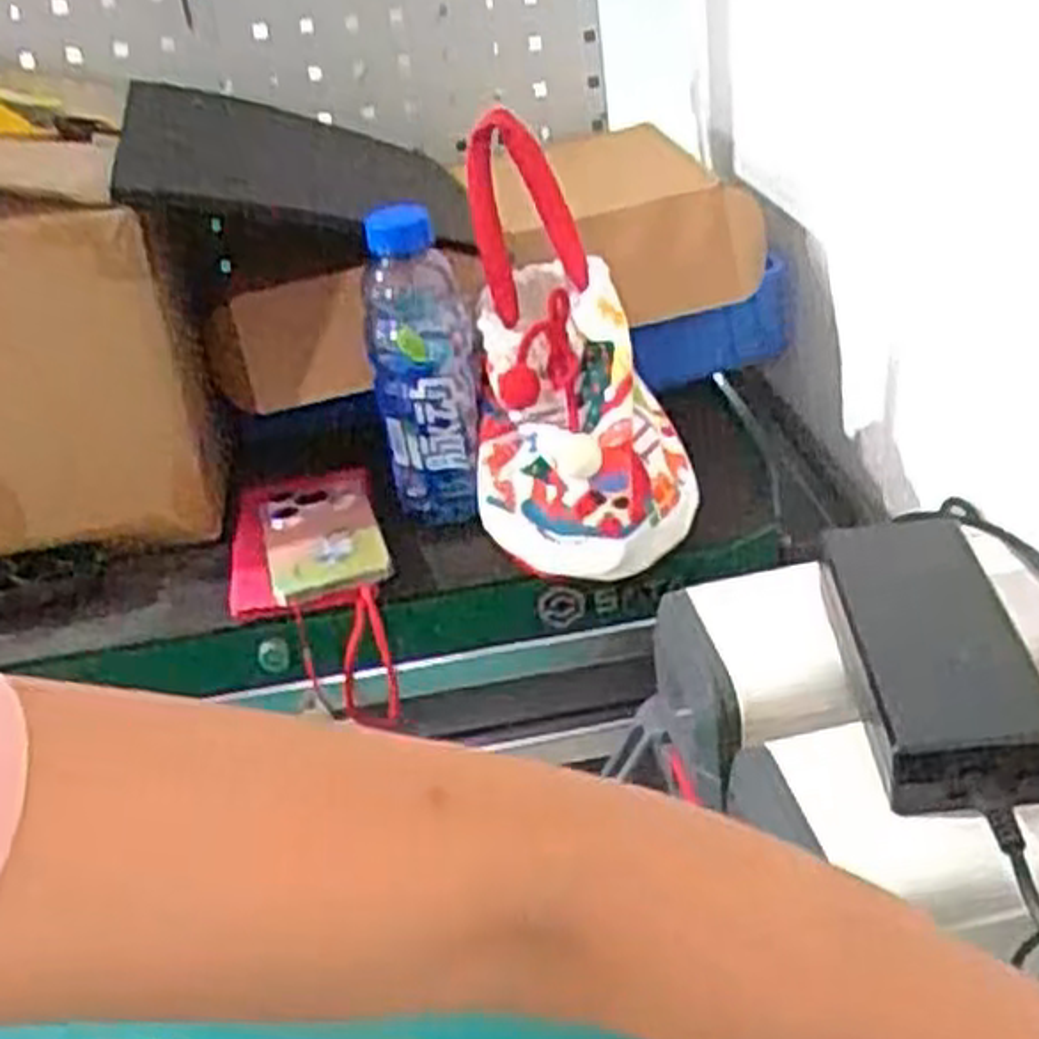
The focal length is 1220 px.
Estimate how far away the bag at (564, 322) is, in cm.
77.0
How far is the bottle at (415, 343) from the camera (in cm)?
79.6
